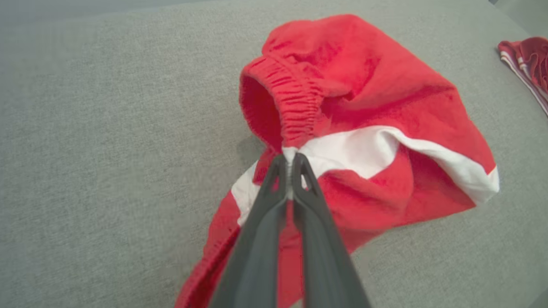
(1) What's the camera's distance to the surface at 435,243? Use centimeters. Just the number.
Solution: 20.9
(2) the depth at the surface at 372,152? Use centimeters. Just the number.
Solution: 13.9
(3) For this image, determine the depth of the surface at 28,177. Use centimeters. Just the number.
Solution: 17.9
